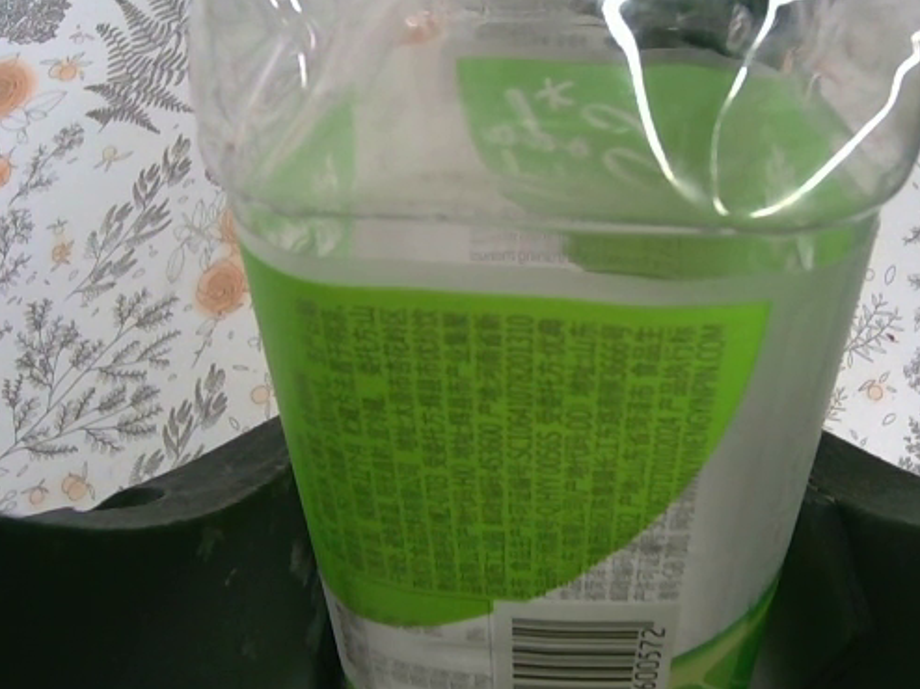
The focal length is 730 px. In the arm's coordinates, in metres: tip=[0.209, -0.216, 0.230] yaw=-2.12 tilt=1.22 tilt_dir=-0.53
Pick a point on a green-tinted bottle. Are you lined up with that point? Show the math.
Green-tinted bottle: pixel (546, 418)
Where the gripper would land if lowered straight down: (544, 361)
Offset right in the image: about 0.005 m
Offset up in the image: about -0.024 m
Image right, in the arm's axes = (cos(yaw), sin(yaw)) = (cos(-2.12), sin(-2.12)) = (-0.522, -0.853)
Image up, in the arm's axes = (-sin(yaw), cos(yaw)) = (0.853, -0.522)
Move = offset right * image right + offset up * image up = 0.005 * (-0.522, -0.853) + (-0.024) * (0.853, -0.522) = (-0.023, 0.008) m
Target = tip + move = (0.209, -0.216) + (-0.023, 0.008) = (0.186, -0.208) m
Distance to move = sqrt((-0.023)^2 + 0.008^2) = 0.024 m
Lined up (within 0.02 m)? 0.024 >= 0.02, so no
